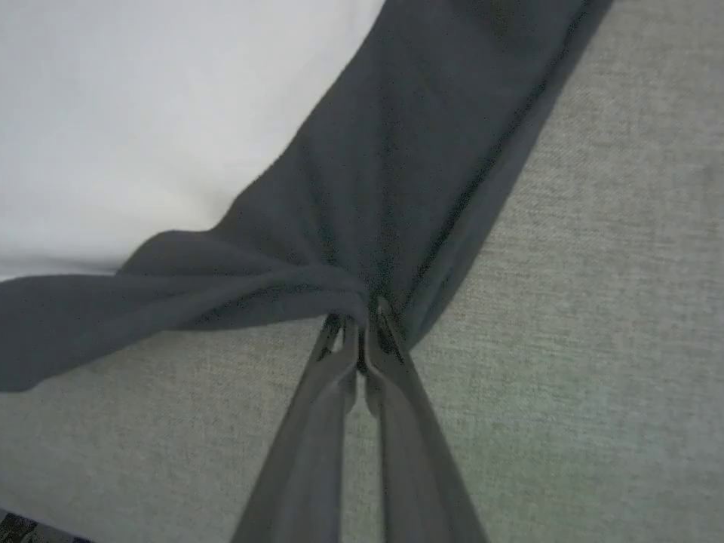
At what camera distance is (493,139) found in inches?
4.24

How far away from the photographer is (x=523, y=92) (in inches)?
4.07

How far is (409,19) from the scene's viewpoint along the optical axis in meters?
0.105

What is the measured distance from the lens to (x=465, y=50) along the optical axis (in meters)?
0.102

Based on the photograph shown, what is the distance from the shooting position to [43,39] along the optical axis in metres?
0.116

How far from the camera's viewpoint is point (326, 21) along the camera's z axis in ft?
0.352

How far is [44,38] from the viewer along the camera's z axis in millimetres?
116

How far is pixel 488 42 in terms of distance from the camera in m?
0.101
